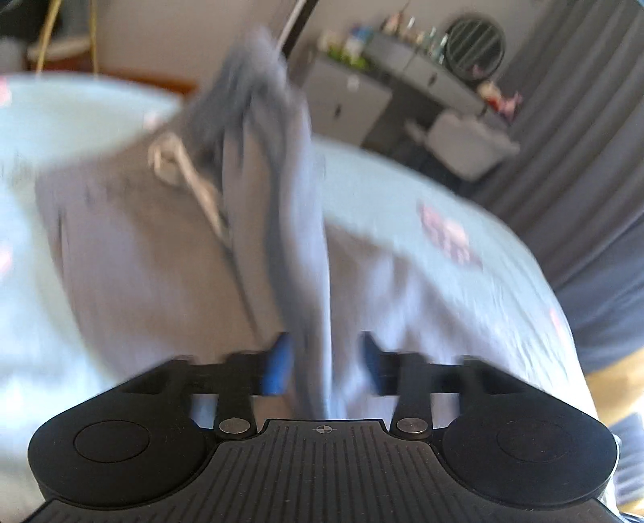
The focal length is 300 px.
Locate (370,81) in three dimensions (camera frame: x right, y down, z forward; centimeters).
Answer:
(19.3, -77.5, 109.5)

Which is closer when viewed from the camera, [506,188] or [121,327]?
[121,327]

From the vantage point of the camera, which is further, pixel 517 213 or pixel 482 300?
pixel 517 213

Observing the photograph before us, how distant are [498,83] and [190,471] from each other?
2.137m

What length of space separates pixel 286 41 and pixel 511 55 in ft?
4.667

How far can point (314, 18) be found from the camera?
3.555ft

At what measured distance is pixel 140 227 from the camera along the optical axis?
0.640 ft

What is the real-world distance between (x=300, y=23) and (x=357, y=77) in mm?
357

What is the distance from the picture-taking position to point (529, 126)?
4.075 feet

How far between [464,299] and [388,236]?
0.132 metres

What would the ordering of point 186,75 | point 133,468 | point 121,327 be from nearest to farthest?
point 133,468 → point 121,327 → point 186,75

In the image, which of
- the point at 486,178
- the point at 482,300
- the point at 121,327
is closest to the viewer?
the point at 121,327

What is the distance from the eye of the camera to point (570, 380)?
0.399m

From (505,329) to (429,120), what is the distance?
130.7 centimetres

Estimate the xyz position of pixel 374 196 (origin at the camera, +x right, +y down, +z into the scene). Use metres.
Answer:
(0.071, -0.098, 0.414)

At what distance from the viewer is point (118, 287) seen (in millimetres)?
164

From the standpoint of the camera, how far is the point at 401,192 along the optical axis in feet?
1.513

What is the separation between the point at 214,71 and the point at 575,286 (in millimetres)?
2022

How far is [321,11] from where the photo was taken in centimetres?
106.0

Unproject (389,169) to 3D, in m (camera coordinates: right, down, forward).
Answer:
(0.113, -0.166, 0.496)

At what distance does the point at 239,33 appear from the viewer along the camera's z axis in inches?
44.88

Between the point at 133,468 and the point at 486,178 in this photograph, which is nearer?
the point at 133,468

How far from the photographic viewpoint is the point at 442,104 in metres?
1.240
